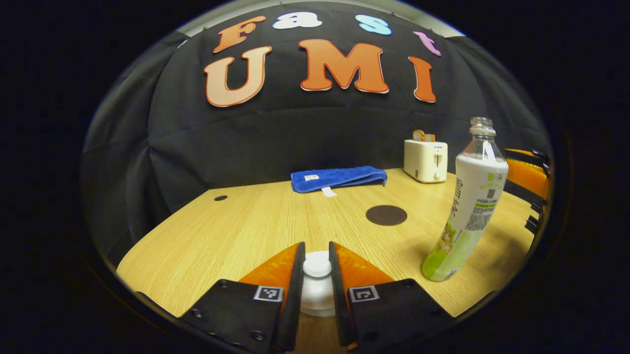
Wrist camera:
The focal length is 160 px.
the white teacup lid at [317, 281] distance to camera:
9.4 centimetres
d(the white teacup lid at [317, 281], the blue towel at [338, 178]):
49.7 centimetres
sensor-to-point [429, 242] distance:
20.7 centimetres
far object the dark round coaster at [386, 215] vs the blue towel at [338, 178]:
the blue towel
